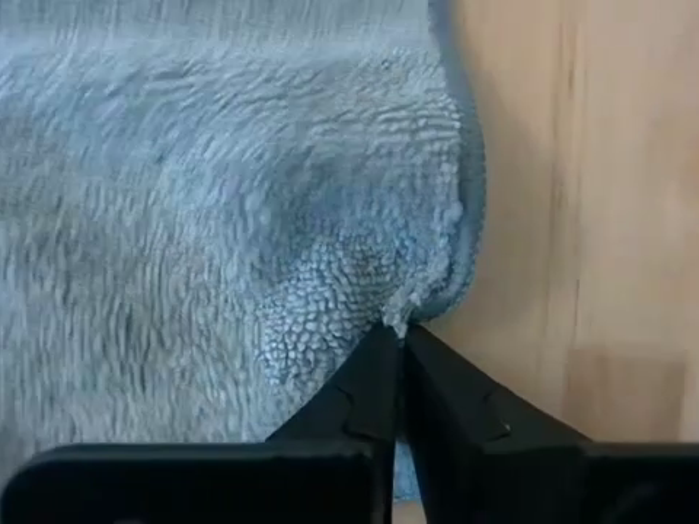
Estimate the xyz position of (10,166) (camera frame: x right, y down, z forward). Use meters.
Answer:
(-0.074, -0.021, 0.104)

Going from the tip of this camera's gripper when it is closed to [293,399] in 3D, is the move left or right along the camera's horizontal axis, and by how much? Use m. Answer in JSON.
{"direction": "left", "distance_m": 0.025}

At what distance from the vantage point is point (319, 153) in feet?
0.337

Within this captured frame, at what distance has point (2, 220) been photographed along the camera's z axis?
0.339ft

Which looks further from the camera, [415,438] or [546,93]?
[546,93]

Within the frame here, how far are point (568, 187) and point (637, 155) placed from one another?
0.019 m

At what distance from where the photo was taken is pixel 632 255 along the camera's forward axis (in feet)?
0.347

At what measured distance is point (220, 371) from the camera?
0.331 feet

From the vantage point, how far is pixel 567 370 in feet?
0.335

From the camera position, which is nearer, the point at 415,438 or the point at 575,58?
the point at 415,438

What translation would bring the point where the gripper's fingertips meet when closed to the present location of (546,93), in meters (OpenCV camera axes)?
(0.033, -0.060, 0.000)

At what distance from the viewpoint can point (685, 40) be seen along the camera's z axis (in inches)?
4.43

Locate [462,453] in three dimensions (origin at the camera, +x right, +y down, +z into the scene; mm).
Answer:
(15, 26, 63)

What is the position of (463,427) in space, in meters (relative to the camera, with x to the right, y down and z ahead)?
(0.015, 0.022, 0.062)

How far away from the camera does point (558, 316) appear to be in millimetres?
104

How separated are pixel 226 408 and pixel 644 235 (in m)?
0.101

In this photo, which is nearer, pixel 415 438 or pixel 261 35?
pixel 415 438

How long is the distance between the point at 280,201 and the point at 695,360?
0.100 metres

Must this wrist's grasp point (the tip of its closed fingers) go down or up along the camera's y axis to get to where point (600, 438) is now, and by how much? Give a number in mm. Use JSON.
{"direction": "down", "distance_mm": 19}

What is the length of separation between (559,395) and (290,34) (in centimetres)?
10.2

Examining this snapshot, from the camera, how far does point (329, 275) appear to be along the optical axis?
101 millimetres

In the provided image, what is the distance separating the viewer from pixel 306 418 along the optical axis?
0.208ft

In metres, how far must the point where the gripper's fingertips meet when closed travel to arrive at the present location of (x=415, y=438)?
0.025

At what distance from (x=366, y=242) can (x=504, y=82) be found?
5.1 centimetres
